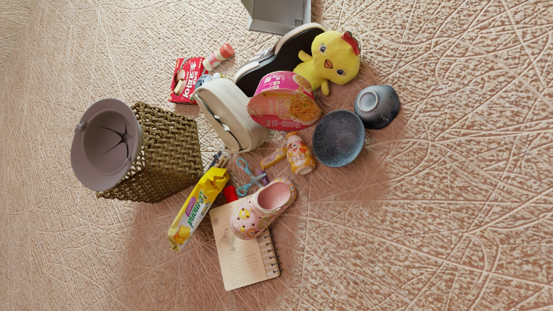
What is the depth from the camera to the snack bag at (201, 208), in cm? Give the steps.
Edges: (223, 167), (170, 248)
Physical span across the line of sight ≈ 27.1 cm
Span in pixels = √((223 − 170)² + (248 − 167)²) = 97 px
Focal length ≈ 400 px
Depth = focal length × physical span / span in pixels = 400 × 27.1 / 97 = 111.8 cm
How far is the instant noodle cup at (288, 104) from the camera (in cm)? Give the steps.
Edges: (246, 107), (319, 107)
Physical span across the line of sight ≈ 18.5 cm
Span in pixels = 319 − 246 = 73 px
Depth = focal length × physical span / span in pixels = 400 × 18.5 / 73 = 101.4 cm
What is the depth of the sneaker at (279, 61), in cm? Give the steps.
Edges: (240, 88), (323, 27)
Physical span across the line of sight ≈ 28.2 cm
Span in pixels = √((323 − 240)² + (88 − 27)²) = 103 px
Depth = focal length × physical span / span in pixels = 400 × 28.2 / 103 = 109.5 cm
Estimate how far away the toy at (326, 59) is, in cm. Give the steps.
Edges: (308, 81), (355, 39)
Physical span across the line of sight ≈ 15.6 cm
Span in pixels = √((355 − 308)² + (81 − 39)²) = 63 px
Depth = focal length × physical span / span in pixels = 400 × 15.6 / 63 = 99.0 cm
